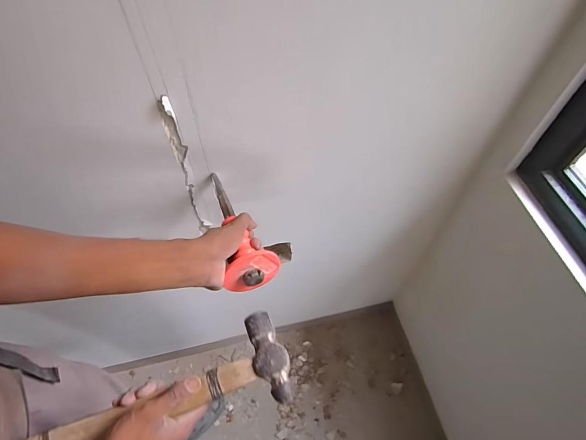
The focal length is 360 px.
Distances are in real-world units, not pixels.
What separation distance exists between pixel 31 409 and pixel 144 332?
0.634 meters

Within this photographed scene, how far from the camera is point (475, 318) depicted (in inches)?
40.54

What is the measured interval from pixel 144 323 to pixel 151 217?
591 millimetres

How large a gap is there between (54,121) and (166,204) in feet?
0.664

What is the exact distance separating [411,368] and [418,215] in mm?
747

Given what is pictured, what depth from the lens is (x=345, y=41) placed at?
1.537 feet

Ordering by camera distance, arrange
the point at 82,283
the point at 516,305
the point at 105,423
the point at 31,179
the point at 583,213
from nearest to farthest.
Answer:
the point at 82,283, the point at 105,423, the point at 31,179, the point at 583,213, the point at 516,305

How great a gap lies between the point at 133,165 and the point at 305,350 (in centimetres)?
103.8

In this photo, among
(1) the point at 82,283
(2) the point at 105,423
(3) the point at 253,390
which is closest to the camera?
(1) the point at 82,283

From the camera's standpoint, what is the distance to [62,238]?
0.366 metres

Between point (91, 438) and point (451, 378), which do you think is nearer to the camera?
point (91, 438)

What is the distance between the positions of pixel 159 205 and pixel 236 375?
0.316 metres

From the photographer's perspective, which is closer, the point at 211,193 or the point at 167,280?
the point at 167,280

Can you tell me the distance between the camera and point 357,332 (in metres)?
1.371

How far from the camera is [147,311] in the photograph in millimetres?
1053

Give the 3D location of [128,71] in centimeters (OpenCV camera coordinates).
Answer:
(-18.9, -17.1, 41.1)

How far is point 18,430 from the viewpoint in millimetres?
433

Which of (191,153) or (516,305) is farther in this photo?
(516,305)

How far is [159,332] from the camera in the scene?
1117mm

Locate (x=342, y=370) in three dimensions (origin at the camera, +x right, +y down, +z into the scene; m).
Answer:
(0.184, 0.556, 1.314)

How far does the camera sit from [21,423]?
0.443m

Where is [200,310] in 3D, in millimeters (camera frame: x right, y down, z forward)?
(-298, 292, 1144)

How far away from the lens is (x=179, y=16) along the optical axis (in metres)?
0.382
